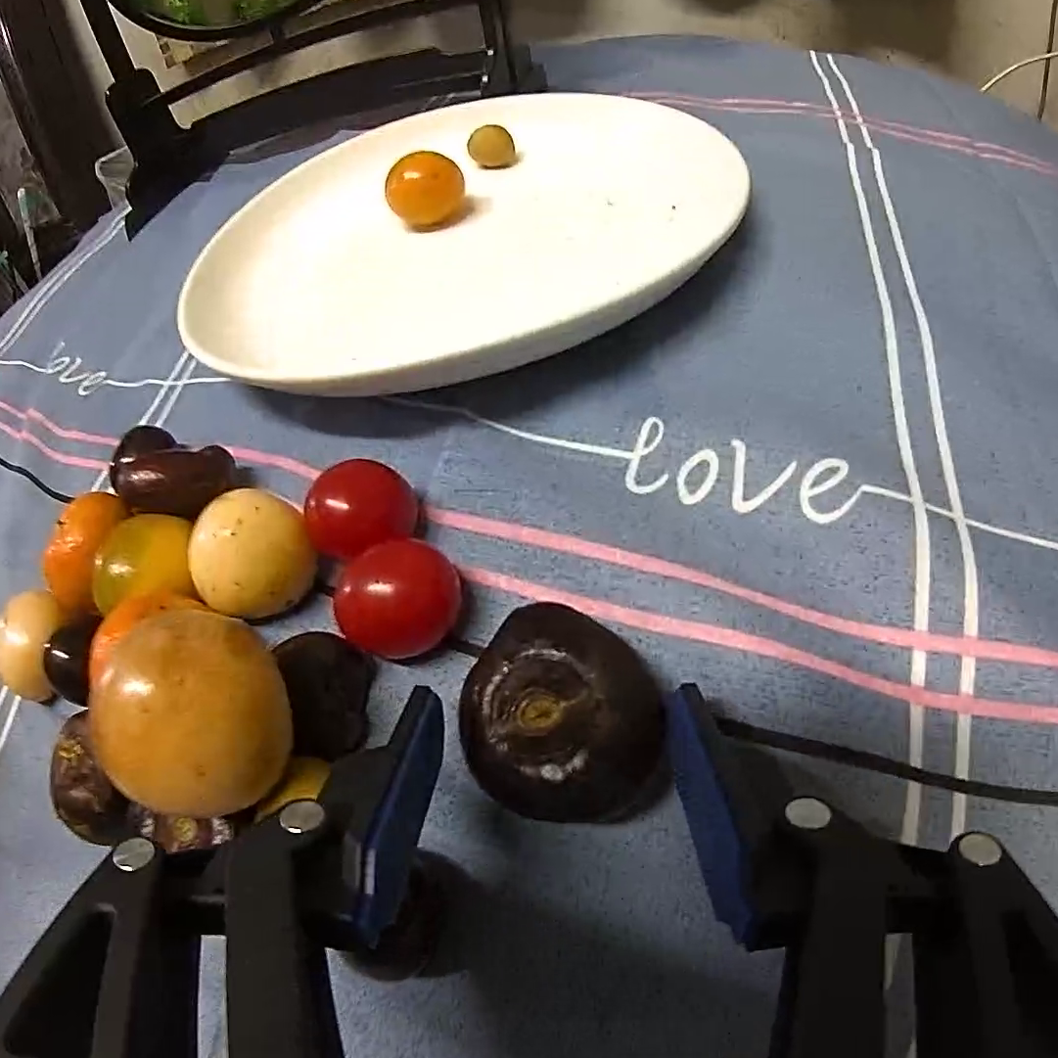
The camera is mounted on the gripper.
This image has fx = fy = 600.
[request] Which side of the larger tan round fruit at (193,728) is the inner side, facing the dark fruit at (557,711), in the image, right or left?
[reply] Right.
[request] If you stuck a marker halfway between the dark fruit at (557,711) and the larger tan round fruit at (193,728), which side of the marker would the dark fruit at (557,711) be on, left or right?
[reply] Right.
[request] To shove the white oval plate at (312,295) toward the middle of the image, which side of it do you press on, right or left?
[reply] Left.
